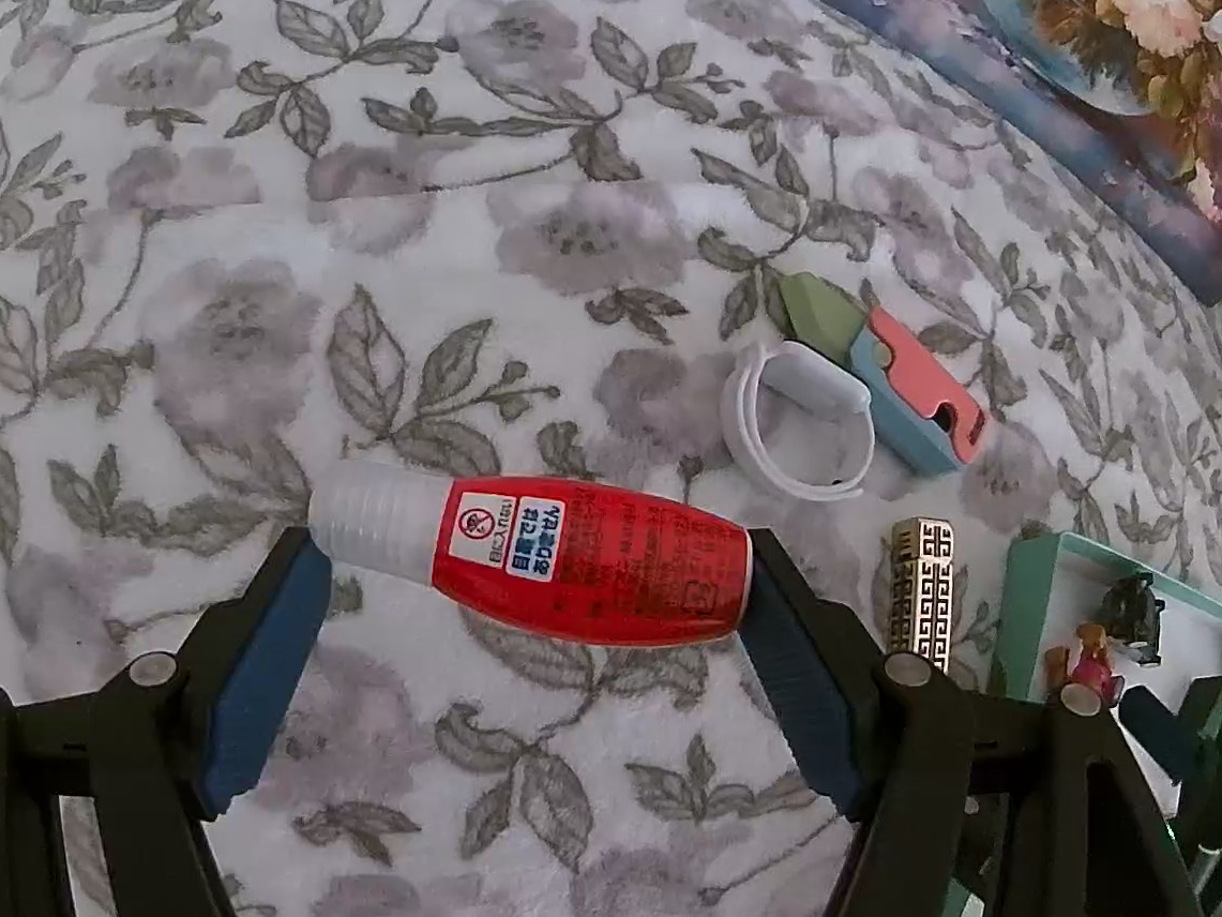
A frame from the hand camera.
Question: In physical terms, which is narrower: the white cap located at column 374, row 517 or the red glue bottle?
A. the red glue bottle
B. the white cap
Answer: B

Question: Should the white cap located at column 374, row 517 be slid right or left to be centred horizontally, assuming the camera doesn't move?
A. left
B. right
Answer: B

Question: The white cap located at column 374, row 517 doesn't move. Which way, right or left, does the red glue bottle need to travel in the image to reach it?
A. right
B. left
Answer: B

